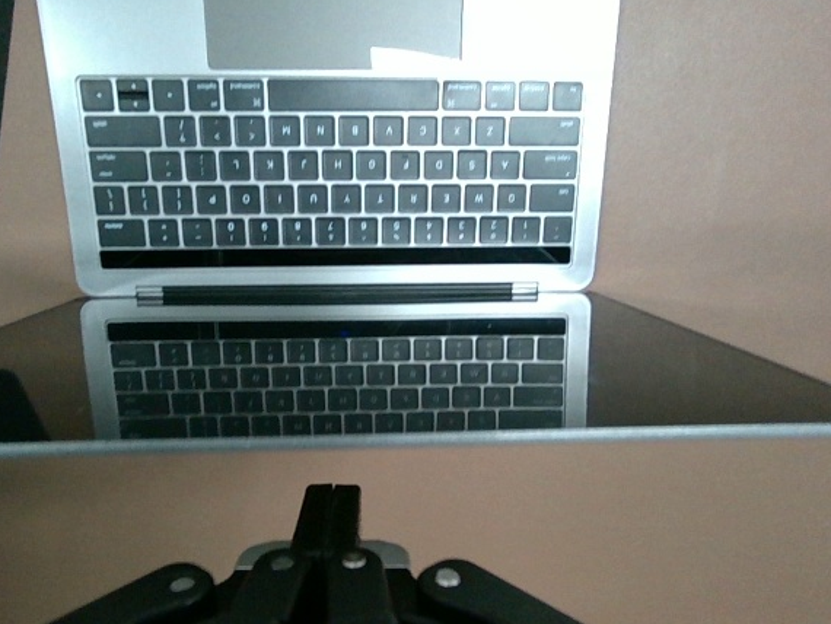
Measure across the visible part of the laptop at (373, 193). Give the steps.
True span ≈ 30.2 cm
Opposite edges: (66, 193), (599, 193)
Span in pixels = 599 − 66 = 533 px
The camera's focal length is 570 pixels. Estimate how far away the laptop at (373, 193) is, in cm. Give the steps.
Distance = focal length × true span / span in pixels = 570 × 30.2 / 533 = 32.3 cm
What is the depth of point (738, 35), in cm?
31.2
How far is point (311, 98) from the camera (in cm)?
30.4
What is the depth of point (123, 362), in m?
0.218
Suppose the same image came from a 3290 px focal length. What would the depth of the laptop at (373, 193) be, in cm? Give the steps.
Distance = focal length × true span / span in pixels = 3290 × 30.2 / 533 = 186.4 cm
